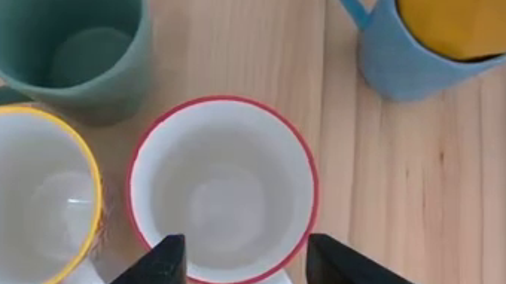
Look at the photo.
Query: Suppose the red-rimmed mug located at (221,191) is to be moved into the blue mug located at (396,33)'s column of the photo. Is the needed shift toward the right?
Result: yes
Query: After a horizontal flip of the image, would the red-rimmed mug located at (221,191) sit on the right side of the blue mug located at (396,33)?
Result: yes
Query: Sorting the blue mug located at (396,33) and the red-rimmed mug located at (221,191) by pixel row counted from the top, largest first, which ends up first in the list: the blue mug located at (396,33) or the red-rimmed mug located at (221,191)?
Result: the red-rimmed mug
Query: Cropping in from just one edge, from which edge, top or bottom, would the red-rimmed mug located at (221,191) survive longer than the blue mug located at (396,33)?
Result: top
